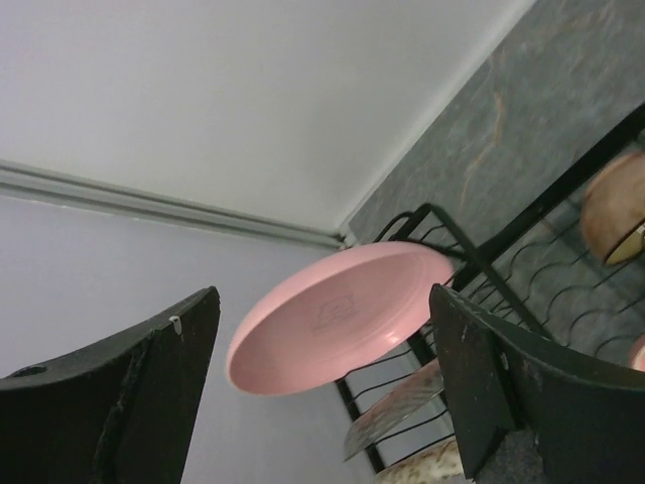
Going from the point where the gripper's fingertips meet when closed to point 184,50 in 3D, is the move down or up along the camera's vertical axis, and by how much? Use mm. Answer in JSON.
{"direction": "up", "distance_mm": 247}

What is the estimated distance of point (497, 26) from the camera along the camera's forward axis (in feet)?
1.962

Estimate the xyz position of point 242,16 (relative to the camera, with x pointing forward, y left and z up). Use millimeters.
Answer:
(461, 101, 268)

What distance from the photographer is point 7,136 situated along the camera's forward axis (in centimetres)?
45.3

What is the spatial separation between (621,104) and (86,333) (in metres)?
0.670

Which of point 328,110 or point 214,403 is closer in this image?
point 214,403

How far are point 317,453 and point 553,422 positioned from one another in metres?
0.470

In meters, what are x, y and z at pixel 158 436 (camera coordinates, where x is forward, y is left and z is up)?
(0.096, 0.042, -0.047)

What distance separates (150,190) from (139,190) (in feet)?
0.050

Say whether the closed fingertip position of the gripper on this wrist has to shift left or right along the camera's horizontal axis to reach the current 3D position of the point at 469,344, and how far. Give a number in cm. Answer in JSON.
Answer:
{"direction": "right", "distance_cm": 4.0}

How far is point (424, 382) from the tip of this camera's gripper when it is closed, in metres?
0.145

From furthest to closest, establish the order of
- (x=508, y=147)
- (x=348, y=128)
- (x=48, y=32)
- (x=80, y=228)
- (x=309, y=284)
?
(x=348, y=128)
(x=508, y=147)
(x=80, y=228)
(x=48, y=32)
(x=309, y=284)

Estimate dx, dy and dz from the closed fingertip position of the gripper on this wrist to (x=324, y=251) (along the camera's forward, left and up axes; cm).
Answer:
(65.3, 0.7, 0.2)

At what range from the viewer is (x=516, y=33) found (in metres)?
0.581

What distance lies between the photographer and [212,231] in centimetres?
64.7

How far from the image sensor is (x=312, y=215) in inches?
30.21

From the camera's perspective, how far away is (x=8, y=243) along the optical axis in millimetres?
434

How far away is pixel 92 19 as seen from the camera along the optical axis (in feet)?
1.338

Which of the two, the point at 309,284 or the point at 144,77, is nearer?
the point at 309,284

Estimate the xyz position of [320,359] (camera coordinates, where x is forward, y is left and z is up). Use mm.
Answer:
(376, 7, -110)

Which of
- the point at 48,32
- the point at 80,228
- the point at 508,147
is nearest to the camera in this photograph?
the point at 48,32

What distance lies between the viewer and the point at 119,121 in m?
0.492

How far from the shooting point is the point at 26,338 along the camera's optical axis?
379mm

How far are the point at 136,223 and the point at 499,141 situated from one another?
54.3 centimetres

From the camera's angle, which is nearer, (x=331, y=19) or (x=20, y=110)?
(x=20, y=110)

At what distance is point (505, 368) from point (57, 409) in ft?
0.276

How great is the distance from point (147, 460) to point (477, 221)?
0.571 m
